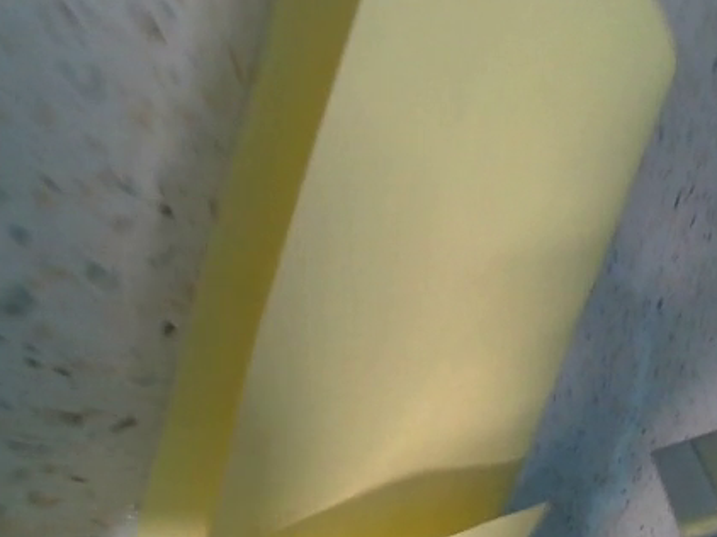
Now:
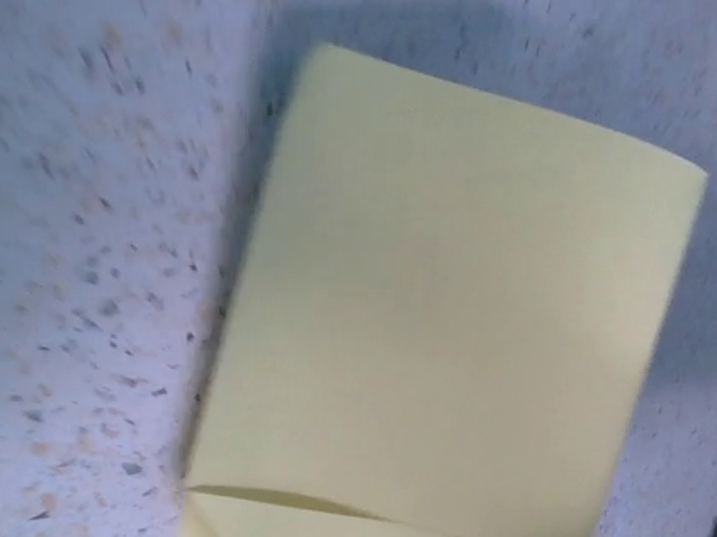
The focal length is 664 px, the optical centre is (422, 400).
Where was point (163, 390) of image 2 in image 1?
[130, 419]
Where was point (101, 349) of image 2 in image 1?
[9, 373]
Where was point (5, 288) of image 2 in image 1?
out of view
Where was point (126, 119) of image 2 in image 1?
out of view
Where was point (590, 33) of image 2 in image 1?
out of view
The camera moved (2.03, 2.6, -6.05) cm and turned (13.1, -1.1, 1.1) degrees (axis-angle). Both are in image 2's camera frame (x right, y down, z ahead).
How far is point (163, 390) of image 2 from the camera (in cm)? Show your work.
Match in image 1: (130, 419)
Lens distortion: small
Without the rotation = (130, 419) rotated by (-13.1, 1.1, -1.1) degrees = (137, 580)
Shift in y = 580 - 390 = 190 px
Pixels from centre = 580 - 400 = 180 px
Depth = (focal length * move down - pixels from centre * move ahead) / shift = (664 * 2.6 - 180 * (-6.05)) / 190 = (1726.4 - (-1089)) / 190 = 2815.4 / 190 = 14.8 cm
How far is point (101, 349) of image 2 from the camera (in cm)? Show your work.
Match in image 1: (9, 373)
Lens distortion: small
Without the rotation = (9, 373) rotated by (-13.1, 1.1, -1.1) degrees = (20, 534)
Shift in y = 534 - 349 = 185 px
Pixels from centre = 534 - 400 = 134 px
Depth = (focal length * move down - pixels from centre * move ahead) / shift = (664 * 2.6 - 134 * (-6.05)) / 185 = (1726.4 - (-810.7)) / 185 = 2537.1 / 185 = 13.7 cm
